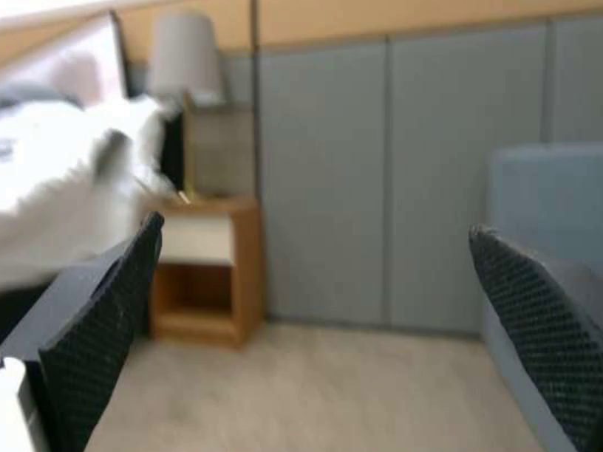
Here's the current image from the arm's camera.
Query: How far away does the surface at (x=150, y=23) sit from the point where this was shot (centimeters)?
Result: 160.3 centimeters
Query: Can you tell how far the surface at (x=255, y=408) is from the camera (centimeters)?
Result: 106.2 centimeters
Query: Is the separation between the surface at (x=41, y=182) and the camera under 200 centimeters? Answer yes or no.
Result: yes
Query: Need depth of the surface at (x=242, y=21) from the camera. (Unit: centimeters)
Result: 153.0 centimeters
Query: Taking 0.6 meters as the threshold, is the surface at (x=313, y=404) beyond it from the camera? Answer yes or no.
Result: yes
